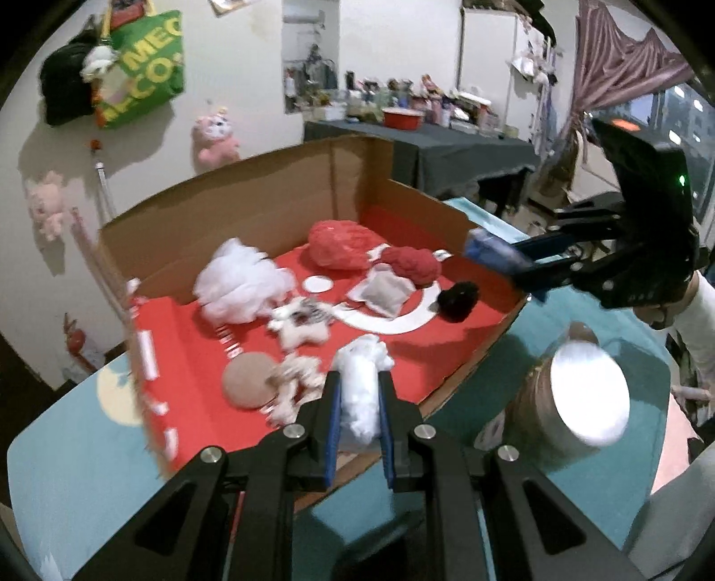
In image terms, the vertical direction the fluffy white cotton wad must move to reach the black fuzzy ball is up.
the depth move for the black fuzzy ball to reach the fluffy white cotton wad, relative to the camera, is closer
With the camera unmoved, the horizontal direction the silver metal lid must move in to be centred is left.
